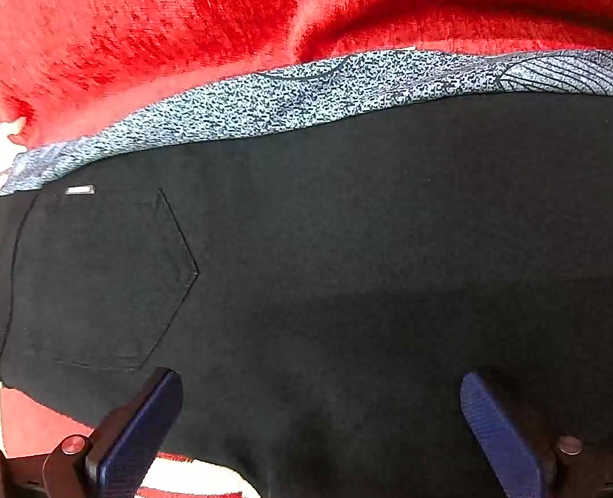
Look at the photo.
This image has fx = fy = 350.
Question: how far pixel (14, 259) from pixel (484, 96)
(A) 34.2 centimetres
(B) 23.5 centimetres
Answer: (A)

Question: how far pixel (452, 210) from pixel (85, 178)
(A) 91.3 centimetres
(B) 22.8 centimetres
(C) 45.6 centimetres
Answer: (B)

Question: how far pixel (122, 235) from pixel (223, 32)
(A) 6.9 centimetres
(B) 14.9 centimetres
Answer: (B)

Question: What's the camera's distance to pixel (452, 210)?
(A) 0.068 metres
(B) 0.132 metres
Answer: (B)

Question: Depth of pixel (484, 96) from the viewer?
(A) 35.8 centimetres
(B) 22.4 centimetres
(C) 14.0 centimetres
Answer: (C)

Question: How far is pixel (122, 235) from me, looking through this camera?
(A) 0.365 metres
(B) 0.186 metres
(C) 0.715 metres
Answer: (B)

